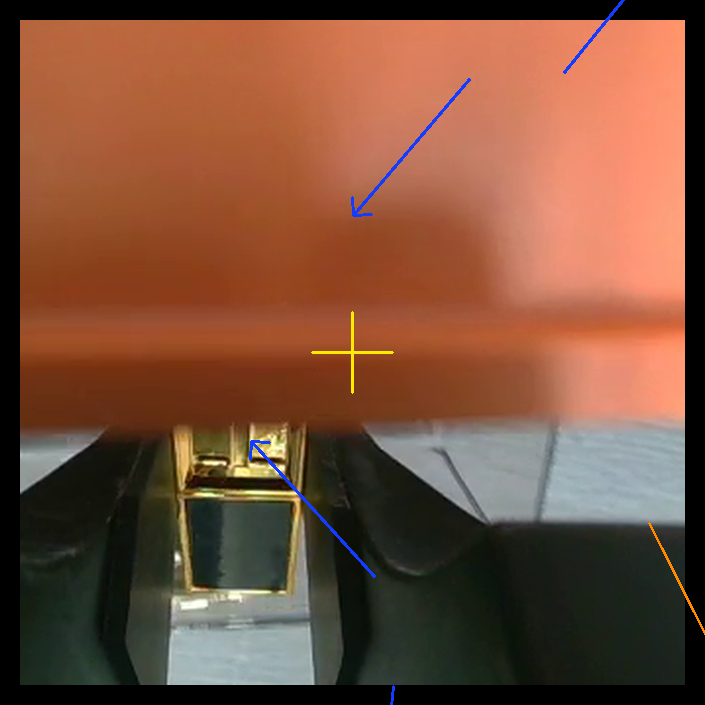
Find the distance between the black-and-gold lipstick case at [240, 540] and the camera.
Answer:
13.6 cm
